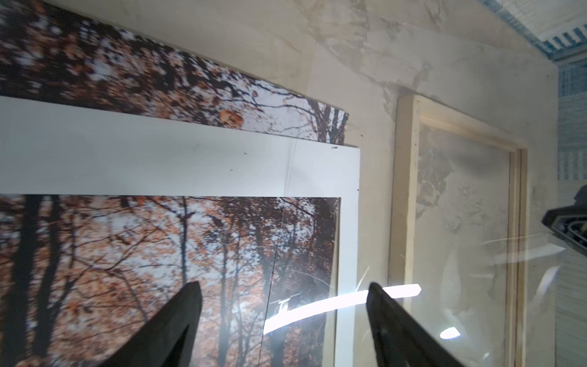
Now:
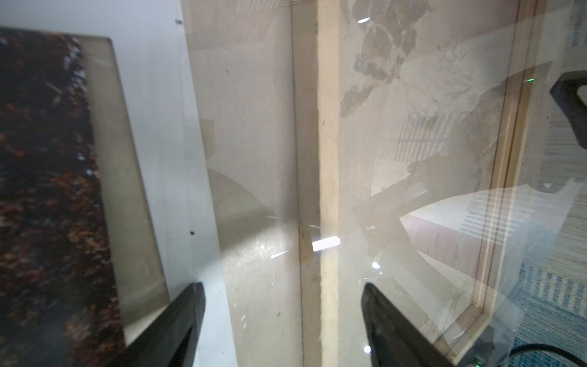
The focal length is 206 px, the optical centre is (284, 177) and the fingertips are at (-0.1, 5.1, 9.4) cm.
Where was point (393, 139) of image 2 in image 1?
[435, 238]
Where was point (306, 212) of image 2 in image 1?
[392, 272]
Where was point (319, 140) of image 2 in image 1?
[406, 237]
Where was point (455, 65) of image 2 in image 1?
[469, 197]
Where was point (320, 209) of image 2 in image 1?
[405, 270]
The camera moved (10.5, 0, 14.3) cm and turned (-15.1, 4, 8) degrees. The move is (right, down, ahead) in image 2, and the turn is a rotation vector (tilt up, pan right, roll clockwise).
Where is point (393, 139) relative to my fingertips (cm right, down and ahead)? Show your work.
Same point in image 1: (435, 238)
Lens distortion: small, but non-square pixels can throw off triangulation
Depth by eye ~ 16.0 cm
Right of the camera ~ 8.5 cm
Down from the camera ~ -2.8 cm
From the fingertips = (right, down, depth) - fingertips = (8.5, -2.8, 16.0) - (-0.1, 5.1, 9.4) = (8.6, -7.9, 6.6) cm
Between the fingers? no
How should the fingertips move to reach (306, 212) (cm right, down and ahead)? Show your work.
Same point in image 1: (392, 272)
Lens distortion: small
Corrected for the turn = (392, 272) rotated by (15.1, -4, -8) degrees = (375, 197)
Parallax in x = 375 - 306 = 69 px
Pixels from centre = 375 - 284 = 91 px
Depth = (focal length * move right - pixels from centre * move ahead) / parallax = (206 * 10.5 - 91 * 14.3) / 69 = (2163 - 1301.3) / 69 = 861.7 / 69 = 12.5 cm
Right of the camera = (x - centre x) * depth / focal length = (306 - 284) * 12.5 / 206 = 1.3 cm
Down from the camera = (y - centre y) * depth / focal length = (212 - 177) * 12.5 / 206 = 2.1 cm
From the fingertips = (right, down, depth) - fingertips = (1.3, 2.1, 12.5) - (-0.1, 5.1, 9.4) = (1.4, -3.0, 3.1) cm
Between the fingers? no
